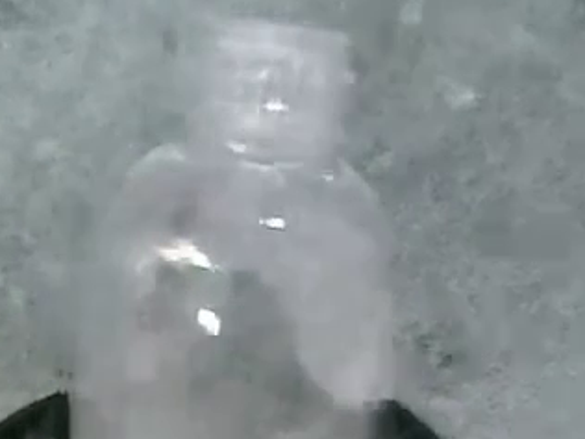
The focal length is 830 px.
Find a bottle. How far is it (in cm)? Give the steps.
Pixel: (236, 354)
Edges: (76, 369), (383, 399)
Size in pixels = √((383 − 76)² + (399 − 369)²) = 308 px
Actual size ≈ 4.9 cm
Depth = focal length × actual size / size in pixels = 830 × 4.9 / 308 = 13.2 cm
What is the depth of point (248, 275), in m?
0.123
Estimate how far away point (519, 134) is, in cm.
12.5
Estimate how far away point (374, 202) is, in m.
0.126
